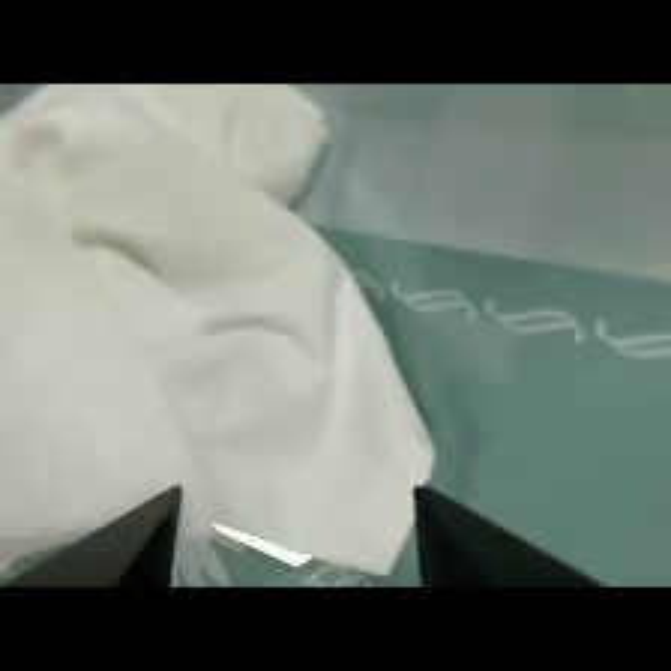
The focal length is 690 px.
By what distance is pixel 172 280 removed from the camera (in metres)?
0.25

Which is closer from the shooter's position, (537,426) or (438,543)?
(438,543)

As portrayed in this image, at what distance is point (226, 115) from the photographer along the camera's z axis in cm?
26.5

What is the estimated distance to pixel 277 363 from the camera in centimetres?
24.2

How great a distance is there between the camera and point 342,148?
9.96 inches

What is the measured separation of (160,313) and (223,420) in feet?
0.15

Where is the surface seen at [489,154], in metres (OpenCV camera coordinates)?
(0.064, -0.071, 0.222)

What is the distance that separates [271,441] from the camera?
0.24m

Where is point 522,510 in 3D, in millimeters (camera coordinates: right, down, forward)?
(76, 45, 226)

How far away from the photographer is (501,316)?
22.5cm

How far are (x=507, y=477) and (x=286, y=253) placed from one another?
109mm

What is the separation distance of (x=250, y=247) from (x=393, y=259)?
0.05 meters

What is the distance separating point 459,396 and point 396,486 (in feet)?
0.13

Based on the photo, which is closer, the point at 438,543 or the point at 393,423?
the point at 438,543

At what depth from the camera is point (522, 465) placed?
0.23m

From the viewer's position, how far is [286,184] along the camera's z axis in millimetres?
263

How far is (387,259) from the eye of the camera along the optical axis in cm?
24.7

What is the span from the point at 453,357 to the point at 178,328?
98 millimetres

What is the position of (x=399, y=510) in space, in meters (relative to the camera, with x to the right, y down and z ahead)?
(0.039, 0.049, 0.244)

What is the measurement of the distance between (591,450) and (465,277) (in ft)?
0.22
